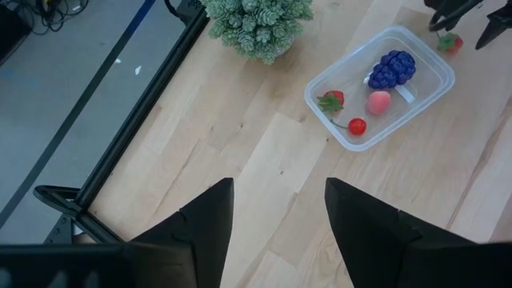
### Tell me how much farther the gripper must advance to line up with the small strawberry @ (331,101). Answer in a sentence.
Ignoring sideways offset, the small strawberry @ (331,101) is ahead of the fingertips along the gripper's axis by 280mm.

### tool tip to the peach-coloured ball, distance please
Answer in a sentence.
Measured from the fingertips, the peach-coloured ball is 311mm away.

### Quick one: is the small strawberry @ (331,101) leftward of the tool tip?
No

